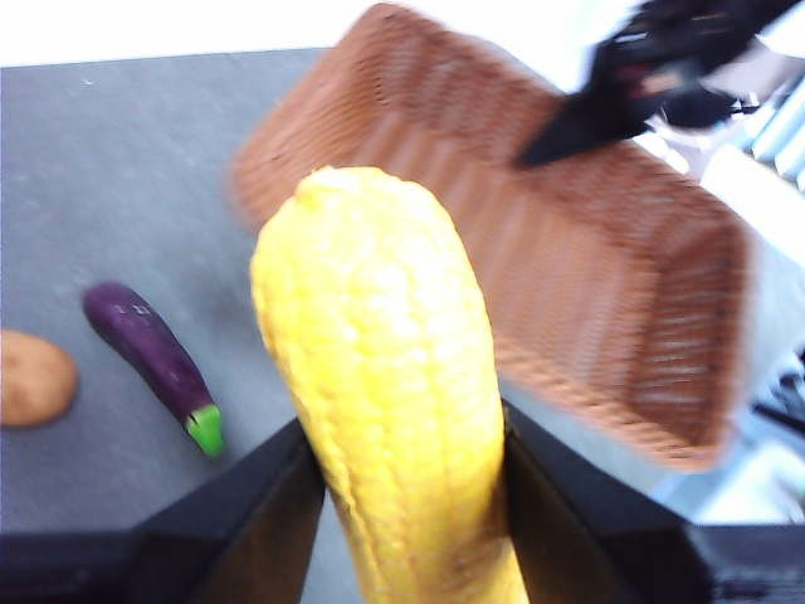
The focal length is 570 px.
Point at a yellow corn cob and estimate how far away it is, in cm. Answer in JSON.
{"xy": [384, 378], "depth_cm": 8.7}
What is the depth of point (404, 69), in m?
0.413
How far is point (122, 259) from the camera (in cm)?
50.4
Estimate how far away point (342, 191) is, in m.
0.090
